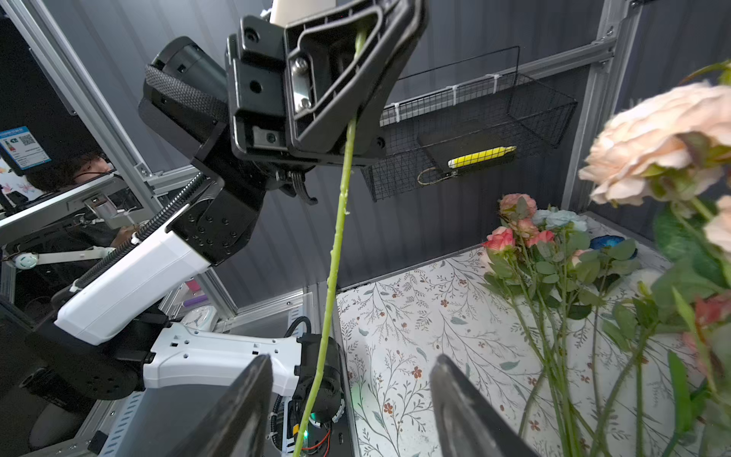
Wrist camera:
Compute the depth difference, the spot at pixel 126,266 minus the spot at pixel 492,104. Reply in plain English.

That's about -12.1 inches.

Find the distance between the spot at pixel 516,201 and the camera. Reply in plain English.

About 24.3 inches.

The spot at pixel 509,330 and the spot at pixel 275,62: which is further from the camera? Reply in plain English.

The farther one is the spot at pixel 509,330.

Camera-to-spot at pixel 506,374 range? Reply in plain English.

Roughly 17.1 inches.

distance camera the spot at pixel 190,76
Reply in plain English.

Its depth is about 7.4 inches.

